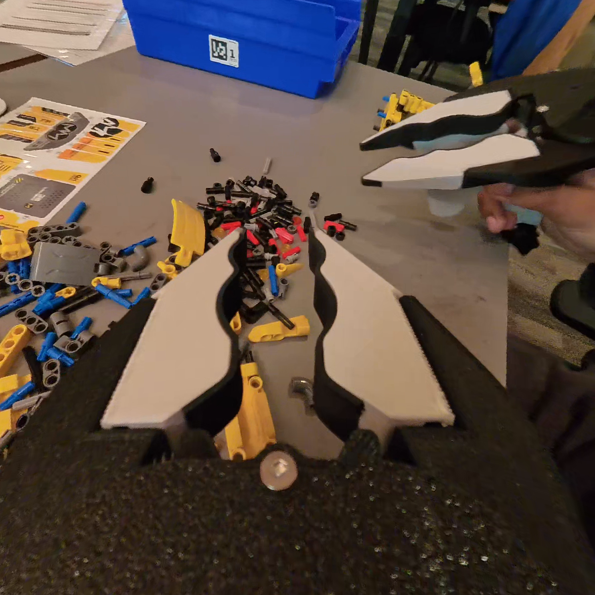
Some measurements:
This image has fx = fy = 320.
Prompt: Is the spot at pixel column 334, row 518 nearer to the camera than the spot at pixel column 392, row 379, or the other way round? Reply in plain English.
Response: The spot at pixel column 334, row 518 is closer to the camera.

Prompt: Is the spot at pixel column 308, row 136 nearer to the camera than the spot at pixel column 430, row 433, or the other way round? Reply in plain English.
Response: The spot at pixel column 430, row 433 is closer to the camera.

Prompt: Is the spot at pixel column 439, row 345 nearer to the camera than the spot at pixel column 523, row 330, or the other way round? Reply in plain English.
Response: The spot at pixel column 439, row 345 is closer to the camera.

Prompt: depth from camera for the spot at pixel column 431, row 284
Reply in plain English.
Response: Somewhere near 256 mm.

